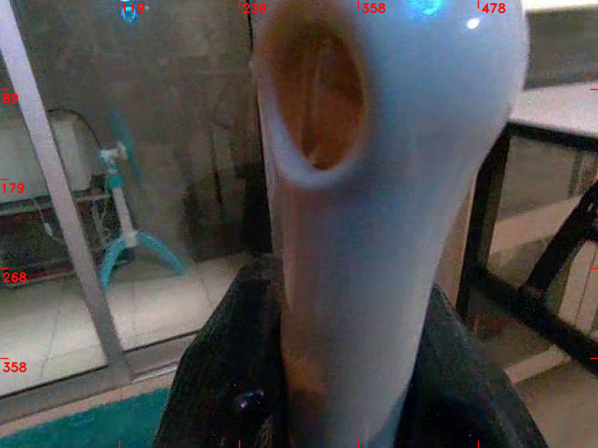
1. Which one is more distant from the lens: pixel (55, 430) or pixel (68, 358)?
pixel (68, 358)
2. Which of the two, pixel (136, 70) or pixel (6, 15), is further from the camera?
pixel (136, 70)
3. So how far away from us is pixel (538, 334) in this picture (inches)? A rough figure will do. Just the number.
18
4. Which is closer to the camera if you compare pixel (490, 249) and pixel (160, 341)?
pixel (490, 249)
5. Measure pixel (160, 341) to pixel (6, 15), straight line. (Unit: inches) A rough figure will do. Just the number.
27
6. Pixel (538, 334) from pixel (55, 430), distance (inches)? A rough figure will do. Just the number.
36
